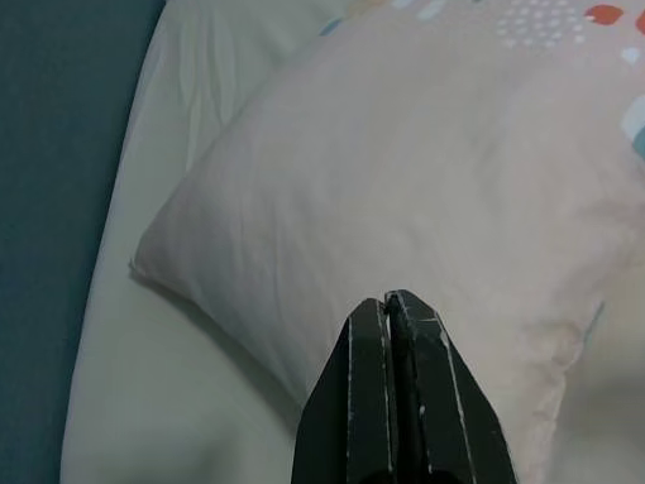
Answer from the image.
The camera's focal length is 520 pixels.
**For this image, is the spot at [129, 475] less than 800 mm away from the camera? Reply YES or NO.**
YES.

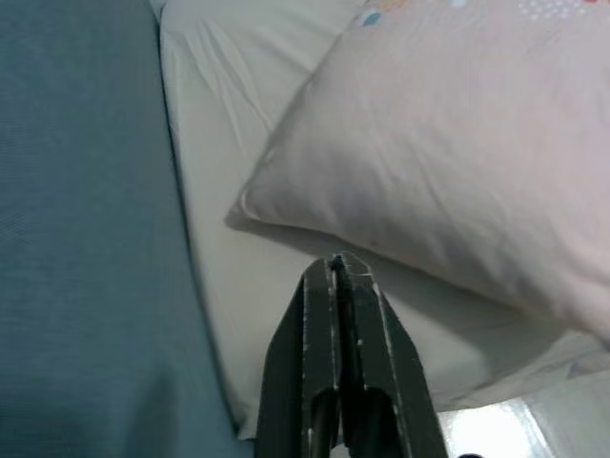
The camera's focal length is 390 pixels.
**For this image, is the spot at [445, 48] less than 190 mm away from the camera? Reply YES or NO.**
NO.

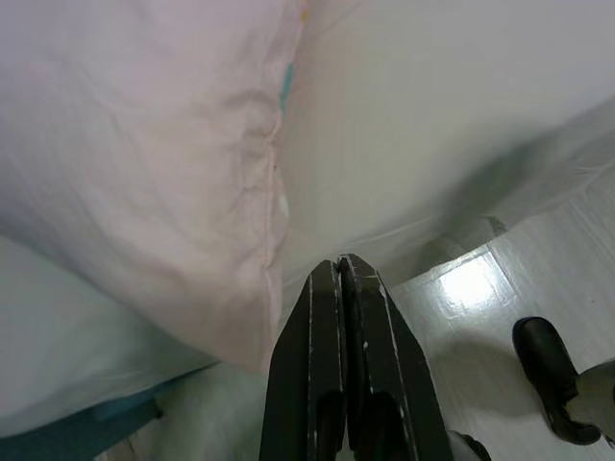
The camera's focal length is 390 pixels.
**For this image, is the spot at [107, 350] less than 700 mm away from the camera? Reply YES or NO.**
YES.

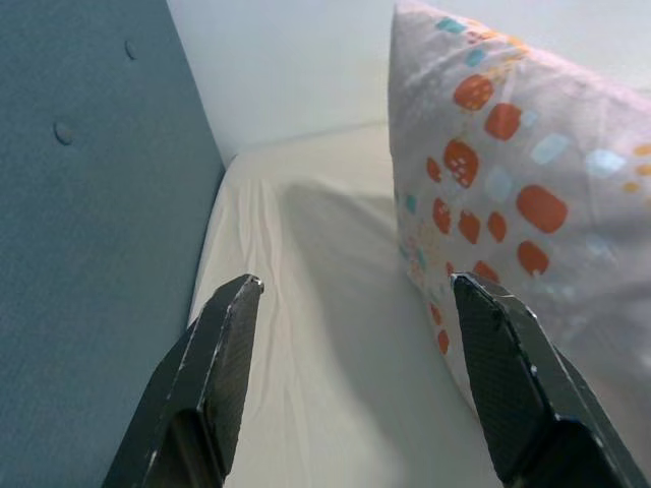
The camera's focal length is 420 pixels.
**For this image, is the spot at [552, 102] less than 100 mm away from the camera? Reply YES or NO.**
NO.

